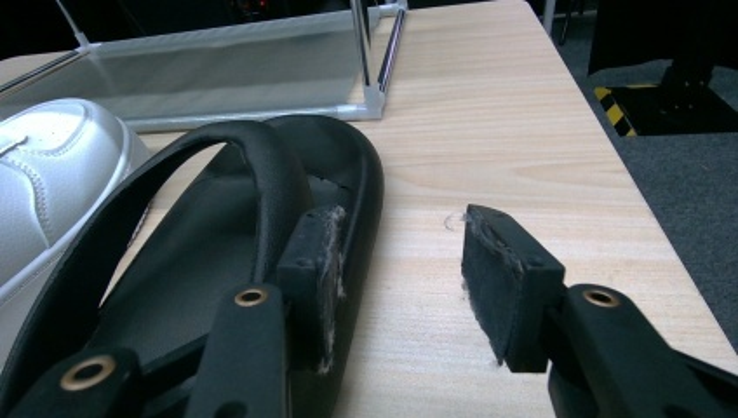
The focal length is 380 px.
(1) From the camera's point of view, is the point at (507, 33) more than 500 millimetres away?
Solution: no
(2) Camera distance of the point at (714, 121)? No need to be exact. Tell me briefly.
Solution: The camera is separated from the point at (714, 121) by 114 centimetres.
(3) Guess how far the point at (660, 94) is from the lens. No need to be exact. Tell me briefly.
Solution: From the viewpoint of this photo, the point at (660, 94) is 126 centimetres away.
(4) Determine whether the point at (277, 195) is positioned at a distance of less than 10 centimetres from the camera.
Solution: no
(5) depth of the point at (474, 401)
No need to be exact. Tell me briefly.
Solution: The point at (474, 401) appears at a camera distance of 13 centimetres.
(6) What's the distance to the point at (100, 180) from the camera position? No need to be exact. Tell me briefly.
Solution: From where the picture was taken, the point at (100, 180) is about 21 centimetres away.
